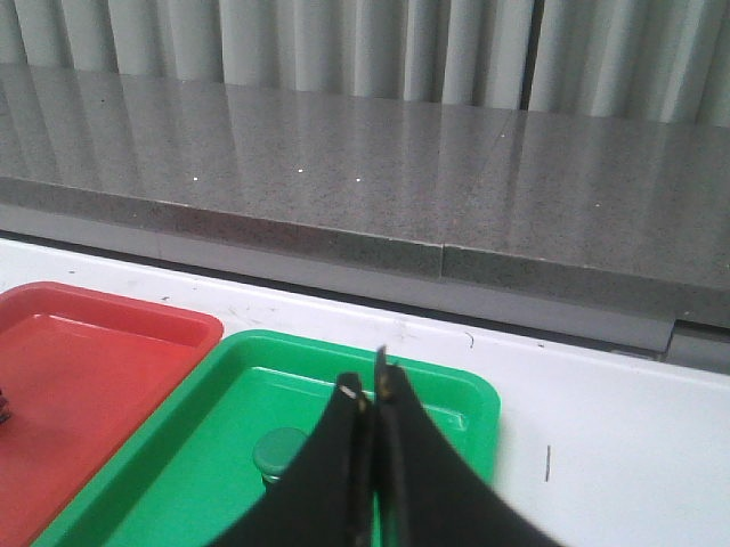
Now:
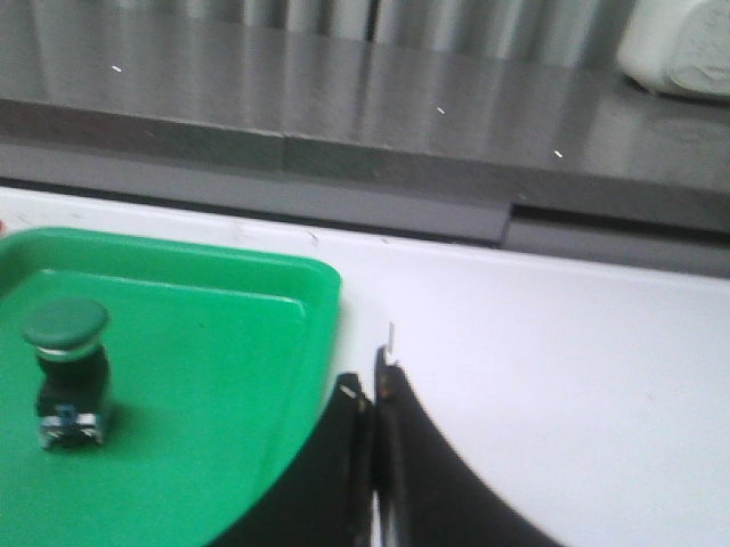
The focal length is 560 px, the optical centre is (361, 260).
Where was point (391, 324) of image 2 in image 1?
[549, 447]
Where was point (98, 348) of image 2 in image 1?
hidden
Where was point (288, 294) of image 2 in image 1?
[450, 406]
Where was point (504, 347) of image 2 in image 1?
[663, 479]
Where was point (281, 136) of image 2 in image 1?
[441, 246]
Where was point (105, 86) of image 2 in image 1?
[293, 193]
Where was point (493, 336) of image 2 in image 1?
[651, 466]
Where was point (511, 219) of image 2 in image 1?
[675, 330]
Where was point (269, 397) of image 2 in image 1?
hidden
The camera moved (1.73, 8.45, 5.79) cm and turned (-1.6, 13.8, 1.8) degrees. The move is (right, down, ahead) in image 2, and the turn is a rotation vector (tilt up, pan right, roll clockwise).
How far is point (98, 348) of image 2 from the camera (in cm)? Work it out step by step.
In image 1: hidden, so can't triangulate
Depth ≈ 27.9 cm
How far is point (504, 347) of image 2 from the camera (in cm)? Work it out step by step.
In image 1: (663, 479)
Lens distortion: small
Corrected for the turn = (663, 479) rotated by (1.6, -13.8, -1.8) degrees = (510, 435)
Disparity in y = 435 - 347 = 88 px
Pixels from centre = 435 - 260 = 175 px
Depth = (focal length * move down - pixels from centre * move ahead) / disparity = (560 * 8.45 - 175 * 5.79) / 88 = (4732 - 1013.25) / 88 = 3718.75 / 88 = 42.3 cm
